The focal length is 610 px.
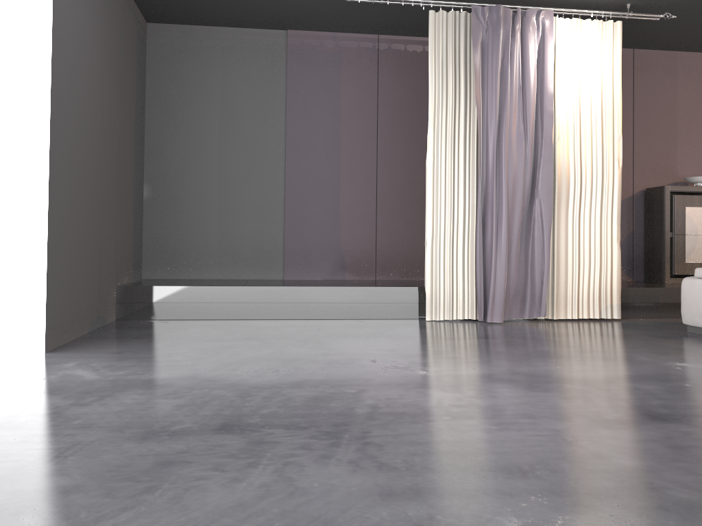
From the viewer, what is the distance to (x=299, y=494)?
5.41ft

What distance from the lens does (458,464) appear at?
1.89 meters

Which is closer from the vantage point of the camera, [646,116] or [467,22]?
[467,22]

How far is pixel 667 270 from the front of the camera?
260 inches

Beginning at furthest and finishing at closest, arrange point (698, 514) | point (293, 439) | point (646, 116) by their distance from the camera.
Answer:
1. point (646, 116)
2. point (293, 439)
3. point (698, 514)

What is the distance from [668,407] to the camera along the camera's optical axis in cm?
260

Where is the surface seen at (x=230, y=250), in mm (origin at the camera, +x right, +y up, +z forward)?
(-1280, -184, 6458)

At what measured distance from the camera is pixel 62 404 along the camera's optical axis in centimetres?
253

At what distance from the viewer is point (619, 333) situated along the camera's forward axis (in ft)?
16.0

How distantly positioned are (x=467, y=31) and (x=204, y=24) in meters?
2.78

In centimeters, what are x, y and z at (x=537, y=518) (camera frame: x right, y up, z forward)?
(46, -71, 152)

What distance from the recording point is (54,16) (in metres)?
3.77

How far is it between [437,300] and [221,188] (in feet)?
8.56

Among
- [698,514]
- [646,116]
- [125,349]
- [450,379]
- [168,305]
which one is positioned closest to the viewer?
[698,514]

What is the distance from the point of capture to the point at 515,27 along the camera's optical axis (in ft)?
18.0

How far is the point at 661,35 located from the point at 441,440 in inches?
241

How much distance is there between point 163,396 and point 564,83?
4.66 metres

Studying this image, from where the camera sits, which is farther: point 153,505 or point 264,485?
point 264,485

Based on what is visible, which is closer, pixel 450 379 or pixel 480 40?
pixel 450 379

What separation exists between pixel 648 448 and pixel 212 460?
1.46 m

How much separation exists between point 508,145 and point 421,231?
1.59m

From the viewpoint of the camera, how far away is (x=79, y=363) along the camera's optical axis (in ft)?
11.1

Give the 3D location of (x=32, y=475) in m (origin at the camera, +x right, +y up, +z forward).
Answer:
(-0.92, -0.70, 1.76)
